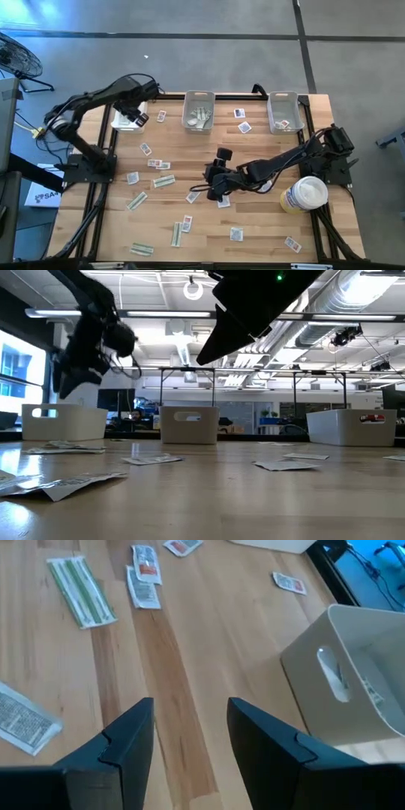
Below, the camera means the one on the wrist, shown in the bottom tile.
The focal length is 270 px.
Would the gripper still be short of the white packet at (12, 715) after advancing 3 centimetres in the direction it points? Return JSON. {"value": true}
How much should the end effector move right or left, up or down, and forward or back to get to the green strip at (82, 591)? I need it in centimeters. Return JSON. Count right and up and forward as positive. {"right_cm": -10.1, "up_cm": 2.7, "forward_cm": 18.5}
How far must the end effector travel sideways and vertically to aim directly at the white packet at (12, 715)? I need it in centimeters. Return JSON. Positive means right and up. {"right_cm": -12.9, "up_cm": -5.1}
